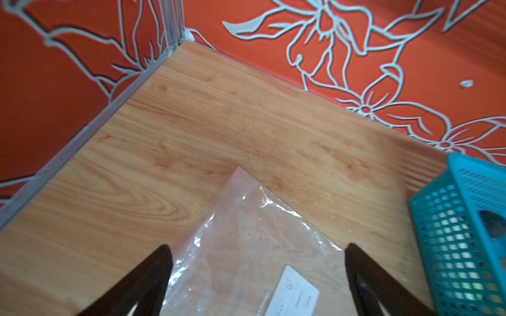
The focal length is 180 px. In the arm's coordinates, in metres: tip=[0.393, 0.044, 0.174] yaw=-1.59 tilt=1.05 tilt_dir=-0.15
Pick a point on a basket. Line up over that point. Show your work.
Basket: pixel (461, 252)
Spot straight below the gripper: (226, 265)
Offset right in the image ≈ 0.311 m
Offset up in the image ≈ 0.010 m
Image right, in the arm's axes = (cos(yaw), sin(yaw)) = (cos(-1.59), sin(-1.59)) = (-0.019, -1.000)
Image up, in the arm's axes = (-sin(yaw), cos(yaw)) = (1.000, -0.019)
Move = offset right * image right + offset up * image up = 0.311 * (-0.019, -1.000) + 0.010 * (1.000, -0.019) = (0.004, -0.311) m
New position = tip + move = (0.393, 0.044) + (0.004, -0.311) = (0.397, -0.267) m
Distance to move = sqrt(0.004^2 + (-0.311)^2) = 0.311 m
Lined up before the move (within 0.02 m)? 0.311 >= 0.02, so no
